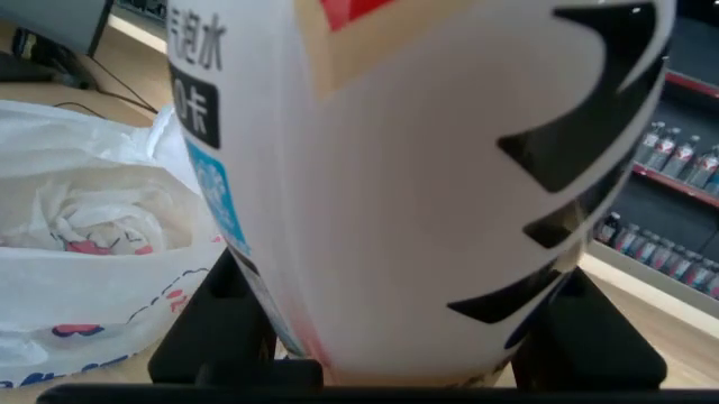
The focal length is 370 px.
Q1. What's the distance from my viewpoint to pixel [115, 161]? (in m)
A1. 0.416 m.

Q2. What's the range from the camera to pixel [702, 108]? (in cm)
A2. 155.1 cm.

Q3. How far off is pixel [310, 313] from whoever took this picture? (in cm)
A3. 6.4 cm.

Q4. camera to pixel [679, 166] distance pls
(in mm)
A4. 1542 mm.

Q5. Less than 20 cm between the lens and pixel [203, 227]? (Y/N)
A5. N.

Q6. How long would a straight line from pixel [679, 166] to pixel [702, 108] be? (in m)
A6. 0.274 m.

